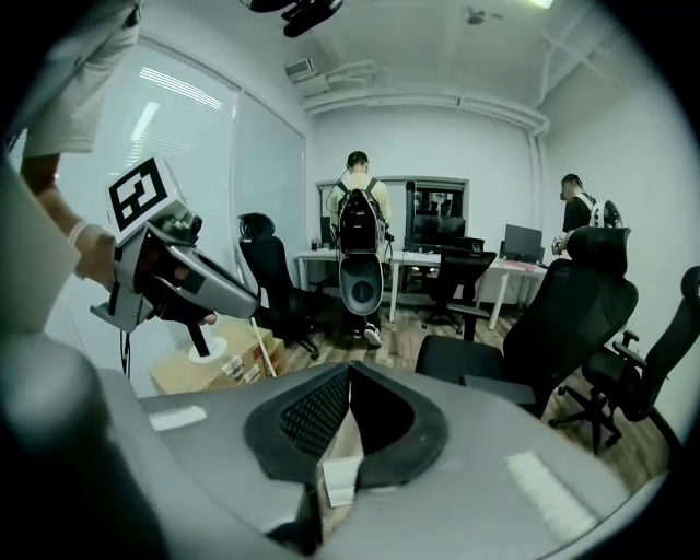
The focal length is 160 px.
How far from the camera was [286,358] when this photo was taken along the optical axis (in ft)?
4.271

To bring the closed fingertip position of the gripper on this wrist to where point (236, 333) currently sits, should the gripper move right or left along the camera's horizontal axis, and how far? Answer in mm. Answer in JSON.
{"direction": "left", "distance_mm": 752}

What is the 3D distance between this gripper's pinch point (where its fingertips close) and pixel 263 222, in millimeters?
1067

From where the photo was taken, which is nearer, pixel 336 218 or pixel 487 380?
pixel 487 380

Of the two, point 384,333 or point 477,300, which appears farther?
point 477,300

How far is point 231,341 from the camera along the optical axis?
886 mm

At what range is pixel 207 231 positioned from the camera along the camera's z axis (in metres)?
0.956

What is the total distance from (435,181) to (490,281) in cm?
160.9

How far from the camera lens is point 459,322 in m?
1.774

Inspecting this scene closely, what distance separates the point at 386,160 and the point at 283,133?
4.476 ft

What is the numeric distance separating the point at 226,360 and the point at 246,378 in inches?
6.65

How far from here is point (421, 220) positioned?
1860mm

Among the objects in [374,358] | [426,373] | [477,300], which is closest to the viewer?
[426,373]

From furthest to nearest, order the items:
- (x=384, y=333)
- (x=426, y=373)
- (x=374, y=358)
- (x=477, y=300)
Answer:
1. (x=477, y=300)
2. (x=384, y=333)
3. (x=374, y=358)
4. (x=426, y=373)

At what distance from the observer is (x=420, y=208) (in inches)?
85.60

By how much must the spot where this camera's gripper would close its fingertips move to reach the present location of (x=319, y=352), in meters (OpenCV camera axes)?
(-0.249, 0.572, 1.295)

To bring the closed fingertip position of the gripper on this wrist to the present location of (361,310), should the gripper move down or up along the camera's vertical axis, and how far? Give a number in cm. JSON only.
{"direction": "down", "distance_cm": 16.6}

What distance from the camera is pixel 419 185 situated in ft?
6.728

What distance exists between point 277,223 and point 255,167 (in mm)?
616

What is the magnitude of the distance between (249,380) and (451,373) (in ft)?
3.489

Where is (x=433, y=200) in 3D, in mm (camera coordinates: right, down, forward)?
(1218, -1175, 2095)

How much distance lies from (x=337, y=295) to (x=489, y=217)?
2531 millimetres

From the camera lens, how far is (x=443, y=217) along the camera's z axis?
175.6 cm

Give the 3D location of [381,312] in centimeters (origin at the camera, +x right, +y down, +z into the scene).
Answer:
(42.2, 39.0, 212.5)

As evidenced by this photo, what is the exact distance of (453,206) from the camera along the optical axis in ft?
6.691

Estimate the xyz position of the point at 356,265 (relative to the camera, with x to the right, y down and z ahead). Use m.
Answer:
(0.056, -0.133, 1.282)

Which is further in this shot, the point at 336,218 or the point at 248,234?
the point at 336,218
